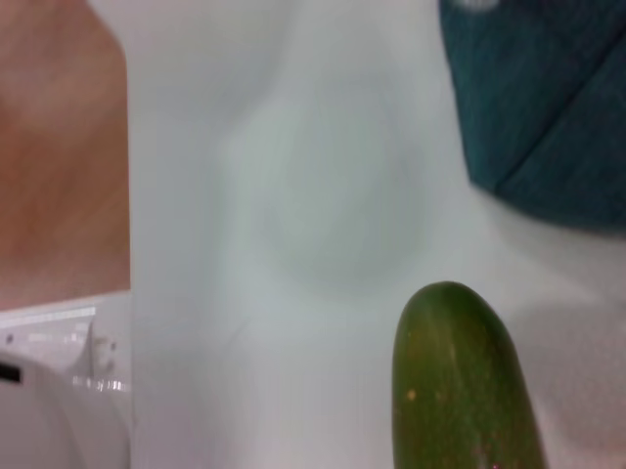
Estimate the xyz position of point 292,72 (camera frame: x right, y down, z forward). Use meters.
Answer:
(-0.012, -0.077, 0.278)

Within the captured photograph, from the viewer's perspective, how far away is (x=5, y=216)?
1161 millimetres

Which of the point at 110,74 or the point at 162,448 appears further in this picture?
the point at 110,74

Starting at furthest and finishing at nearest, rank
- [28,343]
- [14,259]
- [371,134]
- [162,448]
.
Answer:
[14,259]
[28,343]
[371,134]
[162,448]

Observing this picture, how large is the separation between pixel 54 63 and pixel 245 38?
1149mm

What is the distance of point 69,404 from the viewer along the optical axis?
2.118 feet

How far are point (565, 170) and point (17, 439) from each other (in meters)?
0.548

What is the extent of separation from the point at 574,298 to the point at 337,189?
0.106m

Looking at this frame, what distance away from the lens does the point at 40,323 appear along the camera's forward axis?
2.504 feet

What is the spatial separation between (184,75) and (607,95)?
18.3 centimetres

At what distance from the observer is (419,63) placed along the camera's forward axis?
27.6 cm

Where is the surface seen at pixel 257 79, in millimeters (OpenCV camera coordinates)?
(-29, -74, 278)

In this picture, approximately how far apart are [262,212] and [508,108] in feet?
0.355

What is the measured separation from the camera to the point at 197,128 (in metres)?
0.271

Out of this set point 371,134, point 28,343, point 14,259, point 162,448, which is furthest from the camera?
point 14,259

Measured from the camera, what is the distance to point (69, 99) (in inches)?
48.73

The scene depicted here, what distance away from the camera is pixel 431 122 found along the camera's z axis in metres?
0.267

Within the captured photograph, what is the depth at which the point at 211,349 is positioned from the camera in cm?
23.9

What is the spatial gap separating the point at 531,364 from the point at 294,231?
109 millimetres

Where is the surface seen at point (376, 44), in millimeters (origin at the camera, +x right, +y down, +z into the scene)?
(27, -91, 281)

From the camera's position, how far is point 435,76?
0.274m

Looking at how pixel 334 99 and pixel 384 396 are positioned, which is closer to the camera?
pixel 384 396

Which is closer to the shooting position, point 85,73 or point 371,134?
point 371,134
